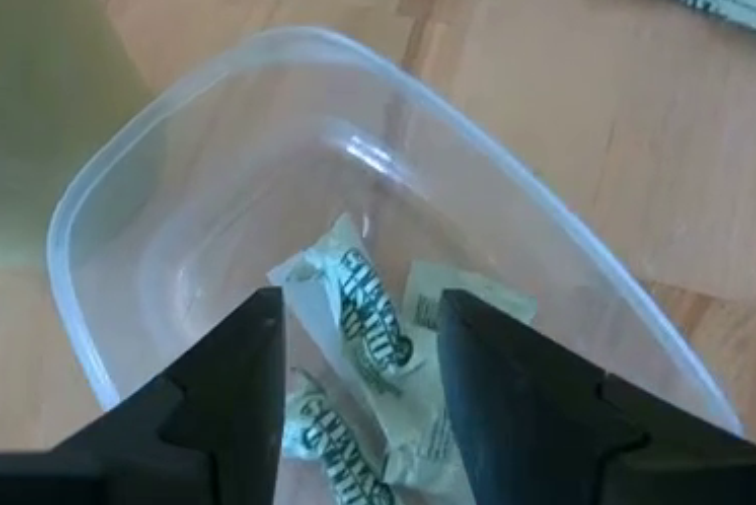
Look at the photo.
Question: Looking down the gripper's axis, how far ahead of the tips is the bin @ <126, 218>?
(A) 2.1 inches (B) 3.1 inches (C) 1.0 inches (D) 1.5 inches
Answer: B

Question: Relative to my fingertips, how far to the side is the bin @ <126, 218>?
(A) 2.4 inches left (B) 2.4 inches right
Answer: A

